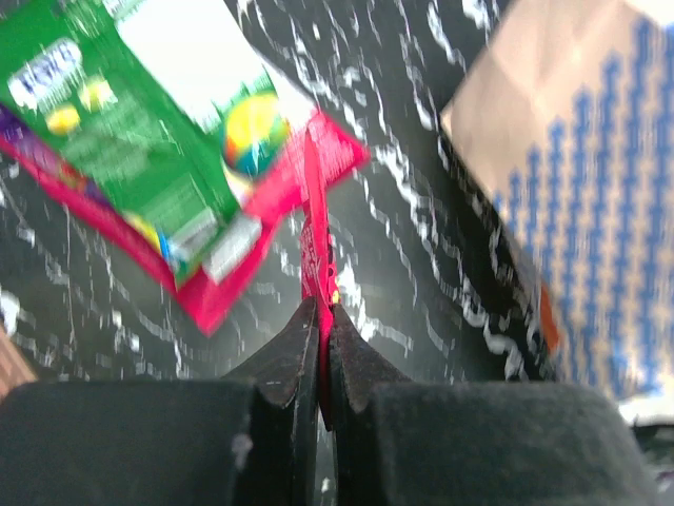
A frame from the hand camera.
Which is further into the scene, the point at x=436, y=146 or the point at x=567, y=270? the point at x=436, y=146
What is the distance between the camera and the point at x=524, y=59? approx. 11.5 inches
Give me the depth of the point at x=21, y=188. approx. 11.2 inches
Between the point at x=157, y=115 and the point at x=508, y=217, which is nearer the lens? the point at x=157, y=115
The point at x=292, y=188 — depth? approx. 12.0 inches
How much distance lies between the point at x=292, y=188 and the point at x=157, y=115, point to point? approx. 4.1 inches
